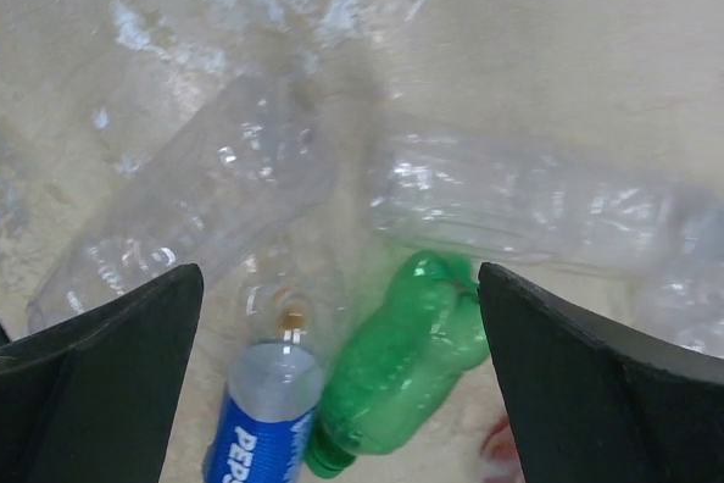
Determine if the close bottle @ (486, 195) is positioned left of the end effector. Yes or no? No
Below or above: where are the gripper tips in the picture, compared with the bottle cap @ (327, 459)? Above
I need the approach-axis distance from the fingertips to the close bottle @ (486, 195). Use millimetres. 94
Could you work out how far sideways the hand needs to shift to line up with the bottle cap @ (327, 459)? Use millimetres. left: 8
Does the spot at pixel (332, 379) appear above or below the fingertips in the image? Below
